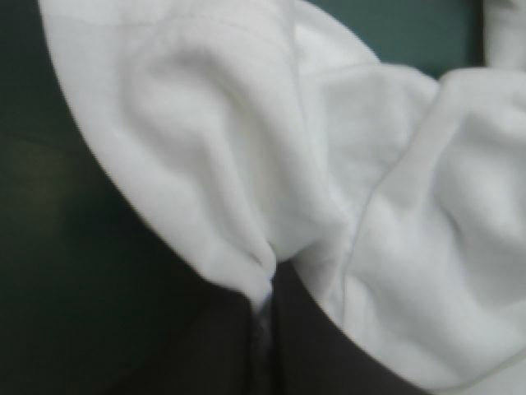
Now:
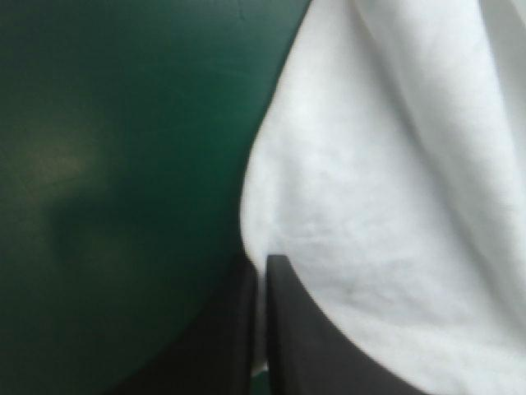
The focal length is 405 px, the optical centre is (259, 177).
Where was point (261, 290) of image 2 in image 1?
on the gripper
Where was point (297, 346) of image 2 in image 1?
on the gripper
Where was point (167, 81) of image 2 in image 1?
out of view
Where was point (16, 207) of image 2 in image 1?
out of view
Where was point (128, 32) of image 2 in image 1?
out of view
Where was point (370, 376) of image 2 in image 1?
on the gripper
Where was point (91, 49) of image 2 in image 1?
out of view
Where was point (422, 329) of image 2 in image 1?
out of view
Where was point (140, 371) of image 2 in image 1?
on the gripper
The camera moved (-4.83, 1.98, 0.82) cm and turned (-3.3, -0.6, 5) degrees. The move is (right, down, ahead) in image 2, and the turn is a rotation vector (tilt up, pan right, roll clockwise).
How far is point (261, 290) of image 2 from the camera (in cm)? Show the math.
In image 1: it moves with the camera, so can't triangulate
Estimated depth ≈ 11.4 cm
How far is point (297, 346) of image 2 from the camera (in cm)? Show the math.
In image 1: it moves with the camera, so can't triangulate
Estimated depth ≈ 7.2 cm
